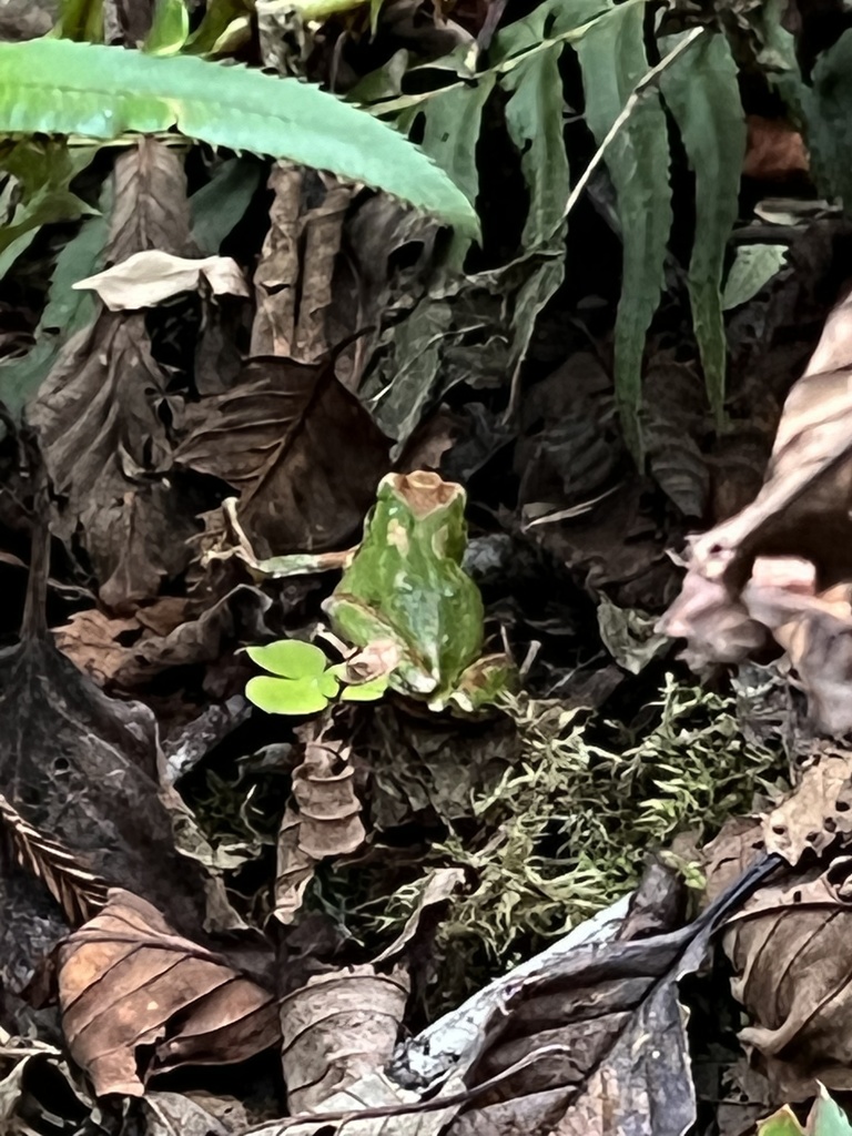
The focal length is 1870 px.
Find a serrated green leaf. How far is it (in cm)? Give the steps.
Pixel: (714, 184)
Endpoints: (705, 38), (718, 419)
Size in the image = sqrt((718 - 705)^2 + (419 - 38)^2) = 381 px
Physical size: about 7.3 cm
Depth = focal length * physical size / size in the image = 1870 * 7.3 / 381 = 35.8 cm
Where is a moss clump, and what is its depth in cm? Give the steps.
Pixel: (594, 818)
Endpoints: (439, 931), (732, 716)
Size in the image = sqrt((732 - 439)^2 + (931 - 716)^2) = 363 px
Physical size: about 6.2 cm
Depth = focal length * physical size / size in the image = 1870 * 6.2 / 363 = 31.9 cm
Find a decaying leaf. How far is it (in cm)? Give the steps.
Pixel: (122, 408)
Endpoints: (108, 606), (142, 142)
Size in the image = sqrt((142 - 108)^2 + (606 - 142)^2) = 465 px
Physical size: about 9.3 cm
Depth = focal length * physical size / size in the image = 1870 * 9.3 / 465 = 37.4 cm
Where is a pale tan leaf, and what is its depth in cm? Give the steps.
Pixel: (152, 1000)
Endpoints: (57, 963), (273, 1043)
Size in the image = sqrt((273 - 57)^2 + (1043 - 963)^2) = 230 px
Physical size: about 3.7 cm
Depth = focal length * physical size / size in the image = 1870 * 3.7 / 230 = 30.1 cm
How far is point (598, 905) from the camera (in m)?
0.31
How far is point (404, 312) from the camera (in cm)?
38.3
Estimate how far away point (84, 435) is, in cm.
37.3
